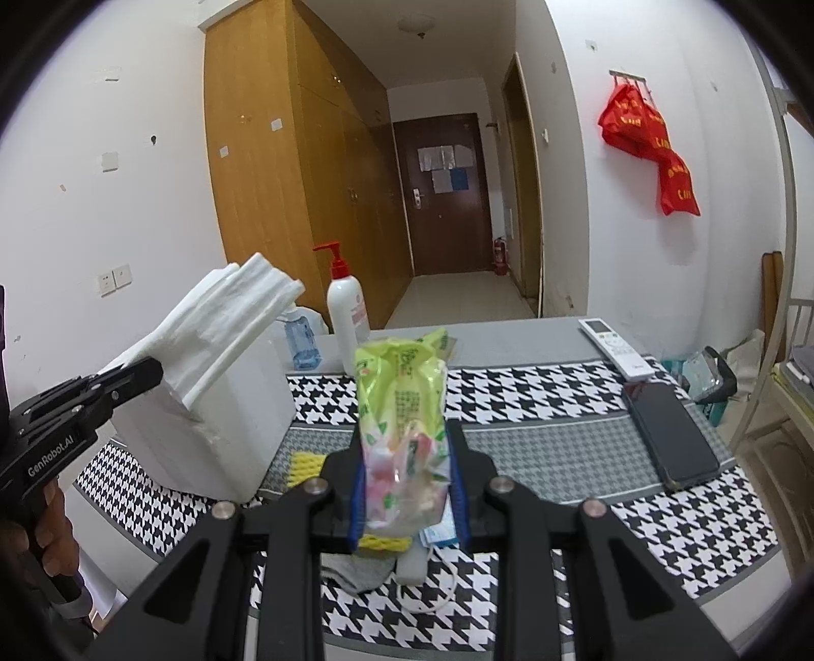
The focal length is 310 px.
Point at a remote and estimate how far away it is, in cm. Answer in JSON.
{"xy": [616, 348], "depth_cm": 38.7}
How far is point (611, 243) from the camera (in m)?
1.074
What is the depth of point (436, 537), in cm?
20.2
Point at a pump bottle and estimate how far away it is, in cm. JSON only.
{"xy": [346, 310], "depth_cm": 42.4}
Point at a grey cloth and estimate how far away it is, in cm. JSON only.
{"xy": [357, 571], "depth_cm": 18.5}
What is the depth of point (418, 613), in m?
0.158
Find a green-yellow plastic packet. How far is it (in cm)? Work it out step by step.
Pixel: (403, 422)
Endpoints: (361, 438), (446, 437)
Apparent size = √((446 - 361)² + (438 - 437)²) = 85 px
Actual size ≈ 2.8 cm
Depth = focal length · actual size / apparent size = 310 · 2.8 / 85 = 10.2 cm
